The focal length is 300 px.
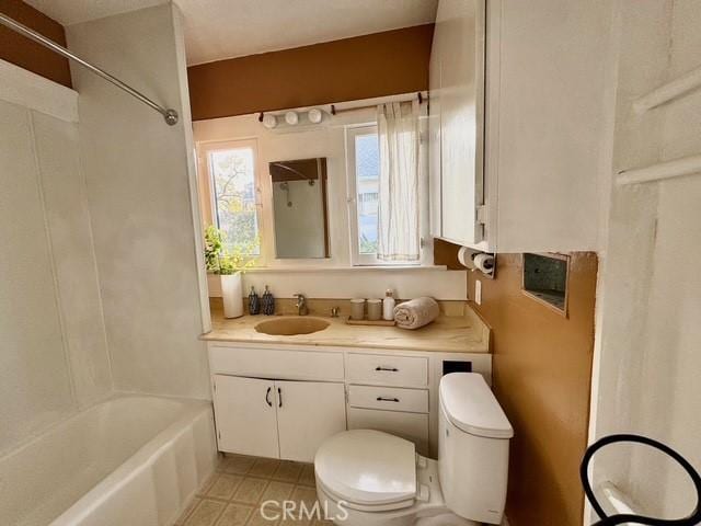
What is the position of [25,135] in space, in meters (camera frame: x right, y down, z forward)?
(-1.57, -0.62, 1.44)

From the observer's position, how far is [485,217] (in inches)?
27.6

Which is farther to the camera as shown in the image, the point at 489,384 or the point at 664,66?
the point at 489,384

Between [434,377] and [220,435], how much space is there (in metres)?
1.26

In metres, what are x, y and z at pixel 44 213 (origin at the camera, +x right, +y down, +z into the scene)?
(-1.56, -0.25, 1.52)

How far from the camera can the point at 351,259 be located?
6.47ft

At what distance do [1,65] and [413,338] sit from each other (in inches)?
89.4

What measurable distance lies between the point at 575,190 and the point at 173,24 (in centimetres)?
192

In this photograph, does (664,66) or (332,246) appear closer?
(664,66)

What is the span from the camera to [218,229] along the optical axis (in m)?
2.11

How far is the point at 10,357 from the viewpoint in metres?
1.38

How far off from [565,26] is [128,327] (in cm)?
229

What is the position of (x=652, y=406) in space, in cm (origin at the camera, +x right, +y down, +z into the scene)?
(53, 25, 52)

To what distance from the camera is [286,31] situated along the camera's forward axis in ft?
5.51

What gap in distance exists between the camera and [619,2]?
564 mm

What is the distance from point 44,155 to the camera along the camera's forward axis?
4.99 ft

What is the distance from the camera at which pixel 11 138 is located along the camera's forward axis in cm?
139

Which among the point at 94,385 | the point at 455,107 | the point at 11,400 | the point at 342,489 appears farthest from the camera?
the point at 94,385

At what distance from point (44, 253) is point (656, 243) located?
91.1 inches

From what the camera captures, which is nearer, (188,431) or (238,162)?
(188,431)

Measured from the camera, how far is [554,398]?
0.85 metres

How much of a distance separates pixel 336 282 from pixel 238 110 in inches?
51.1

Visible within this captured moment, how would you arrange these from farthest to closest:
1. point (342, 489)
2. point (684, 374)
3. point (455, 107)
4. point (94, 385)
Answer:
1. point (94, 385)
2. point (342, 489)
3. point (455, 107)
4. point (684, 374)
